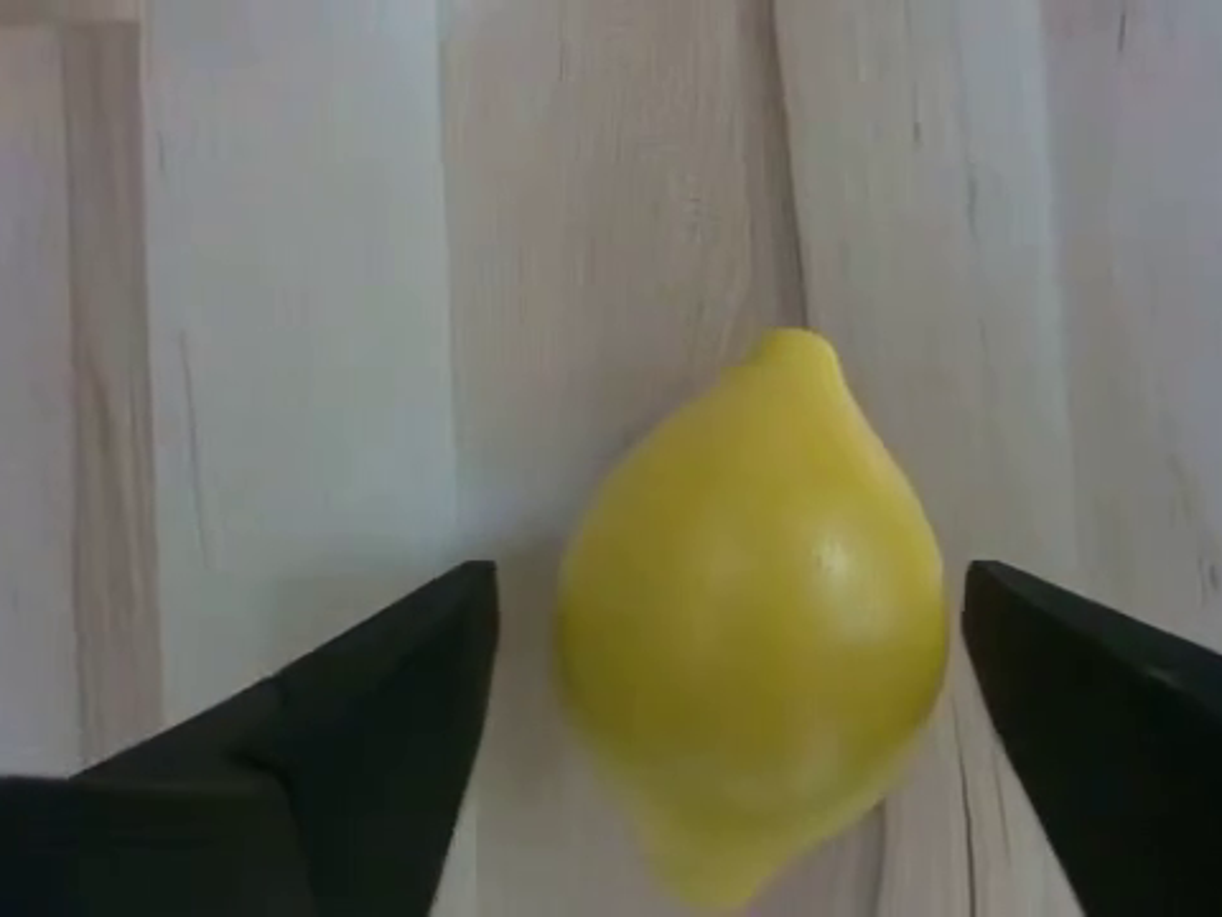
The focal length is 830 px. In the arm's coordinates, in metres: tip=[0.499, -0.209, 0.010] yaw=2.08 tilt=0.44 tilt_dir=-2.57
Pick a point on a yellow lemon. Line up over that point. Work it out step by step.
Yellow lemon: pixel (754, 648)
Where the gripper would land: (752, 599)
Offset right in the image ≈ -0.001 m
Offset up in the image ≈ -0.003 m
Image right, in the arm's axes = (cos(yaw), sin(yaw)) = (cos(2.08), sin(2.08)) = (-0.487, 0.873)
Image up, in the arm's axes = (-sin(yaw), cos(yaw)) = (-0.873, -0.487)
Move = offset right × image right + offset up × image up = -0.001 × (-0.487, 0.873) + (-0.003) × (-0.873, -0.487) = (0.003, 0.001) m
Target = tip + move = (0.499, -0.209) + (0.003, 0.001) = (0.502, -0.208) m
Length of the move = √(0.003² + 0.001²) = 0.003 m
Already lined up (within 0.02 m)? 0.003 < 0.02, so yes
